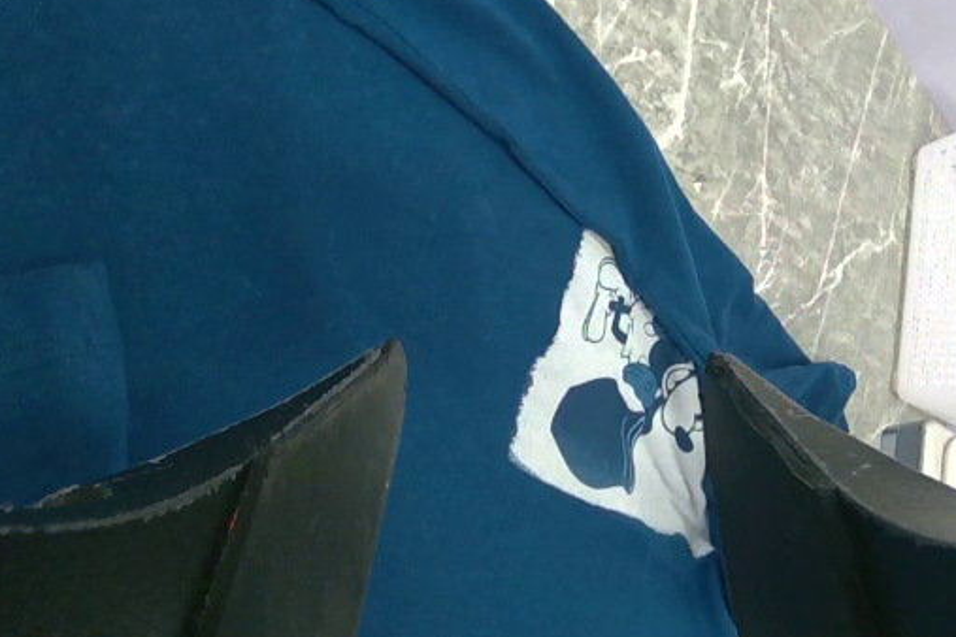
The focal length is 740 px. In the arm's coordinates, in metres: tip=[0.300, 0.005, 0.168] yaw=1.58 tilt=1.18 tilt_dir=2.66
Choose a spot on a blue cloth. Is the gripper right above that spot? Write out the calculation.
Blue cloth: at (280, 102)
Where the gripper would land: (230, 349)
Offset right in the image ≈ 0.012 m
Offset up in the image ≈ 0.089 m
Image right, in the arm's axes = (cos(yaw), sin(yaw)) = (cos(1.58), sin(1.58)) = (-0.009, 1.000)
Image up, in the arm's axes = (-sin(yaw), cos(yaw)) = (-1.000, -0.009)
Move = offset right · image right + offset up · image up = 0.012 · (-0.009, 1.000) + 0.089 · (-1.000, -0.009) = (-0.089, 0.011) m
Goal = tip + move = (0.300, 0.005) + (-0.089, 0.011) = (0.211, 0.016) m
Length of the move = √((-0.089)² + 0.011²) = 0.090 m
Lined up (within 0.02 m)? 0.090 ≥ 0.02, so no
